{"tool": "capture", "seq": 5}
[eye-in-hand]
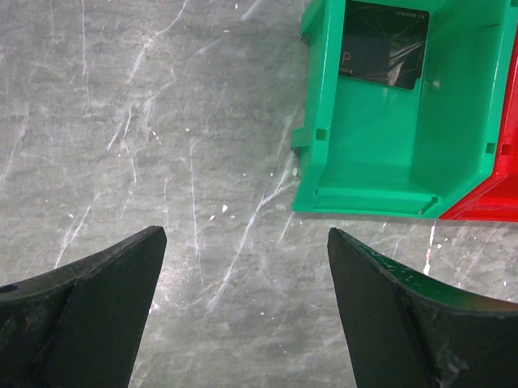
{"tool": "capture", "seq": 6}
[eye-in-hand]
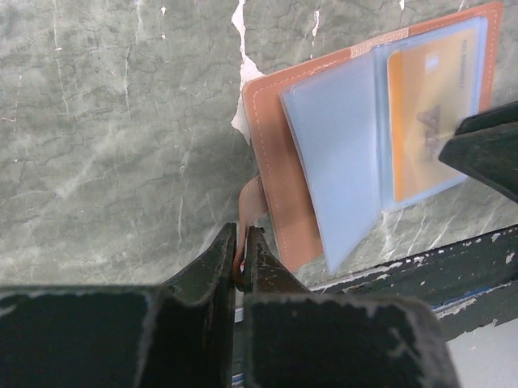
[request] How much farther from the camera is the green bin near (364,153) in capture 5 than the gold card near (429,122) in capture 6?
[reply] 97 millimeters.
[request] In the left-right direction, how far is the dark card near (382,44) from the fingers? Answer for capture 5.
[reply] Right 98 millimeters.
